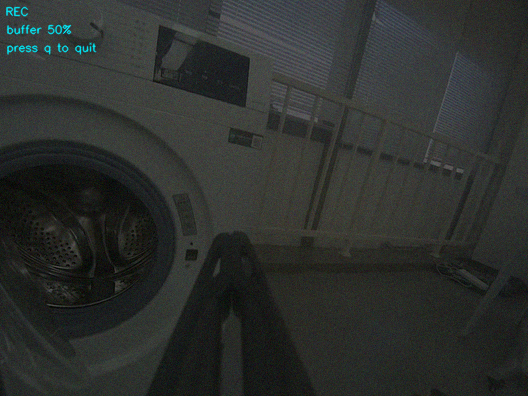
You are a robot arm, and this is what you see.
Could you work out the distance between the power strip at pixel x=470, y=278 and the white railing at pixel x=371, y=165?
about 1.08 meters
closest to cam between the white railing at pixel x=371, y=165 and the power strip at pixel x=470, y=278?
the white railing
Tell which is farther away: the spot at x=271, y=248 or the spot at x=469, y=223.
the spot at x=469, y=223
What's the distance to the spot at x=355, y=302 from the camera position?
about 1.37 meters
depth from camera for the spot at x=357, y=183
about 1.65 meters
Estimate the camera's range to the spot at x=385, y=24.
about 1.43 meters
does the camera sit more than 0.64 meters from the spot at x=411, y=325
yep
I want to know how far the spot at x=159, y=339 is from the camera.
about 0.49 meters
